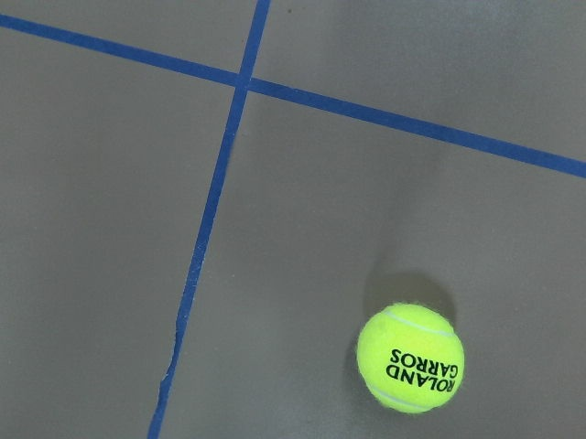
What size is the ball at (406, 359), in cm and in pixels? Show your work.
True span ≈ 6.6 cm
Edge pixels: (364, 381), (456, 335)
Span in pixels = √((456 − 364)² + (381 − 335)²) = 103 px
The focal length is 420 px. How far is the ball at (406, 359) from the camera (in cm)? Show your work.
Distance from the camera = focal length × true span ÷ span in pixels = 420 × 6.6 ÷ 103 = 26.9 cm
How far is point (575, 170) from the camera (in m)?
0.286
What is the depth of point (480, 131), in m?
0.294
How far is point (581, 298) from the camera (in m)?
0.294
